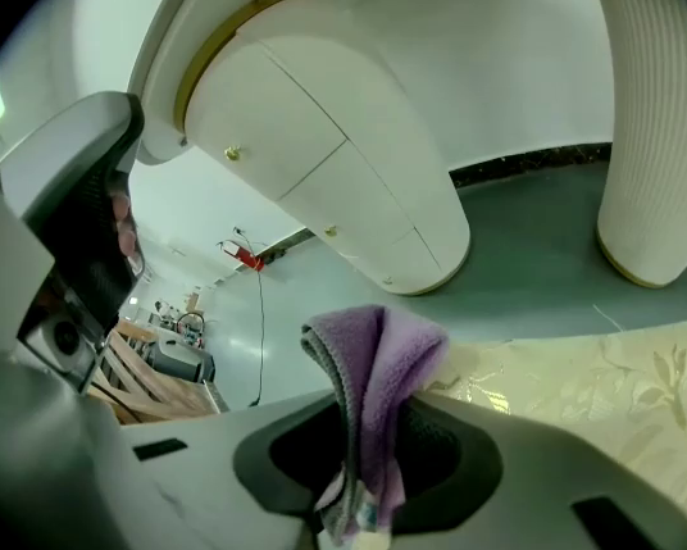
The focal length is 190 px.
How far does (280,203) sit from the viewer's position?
0.376m

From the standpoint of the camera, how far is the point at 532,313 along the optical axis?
0.346m

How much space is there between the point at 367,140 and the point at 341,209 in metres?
0.129

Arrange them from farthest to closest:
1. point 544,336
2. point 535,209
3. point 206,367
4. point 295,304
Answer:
point 206,367
point 295,304
point 535,209
point 544,336

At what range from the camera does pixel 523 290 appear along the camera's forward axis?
0.385 meters

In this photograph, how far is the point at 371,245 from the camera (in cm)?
42.9

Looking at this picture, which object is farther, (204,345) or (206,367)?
(204,345)

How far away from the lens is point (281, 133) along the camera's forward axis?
0.815 feet

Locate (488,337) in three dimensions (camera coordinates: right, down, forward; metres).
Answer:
(0.373, 0.160, 0.401)

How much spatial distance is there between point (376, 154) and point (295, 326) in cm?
93.9

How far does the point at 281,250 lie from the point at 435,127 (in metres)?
1.394

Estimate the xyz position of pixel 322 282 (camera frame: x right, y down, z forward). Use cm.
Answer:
(-11.4, 4.1, 104.1)

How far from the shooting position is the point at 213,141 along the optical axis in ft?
0.834

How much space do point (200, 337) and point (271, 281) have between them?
2345mm

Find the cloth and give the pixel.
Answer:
[376, 390]

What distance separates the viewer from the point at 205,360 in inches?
66.80

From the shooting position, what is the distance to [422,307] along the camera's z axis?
0.582 m

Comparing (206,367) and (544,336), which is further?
(206,367)
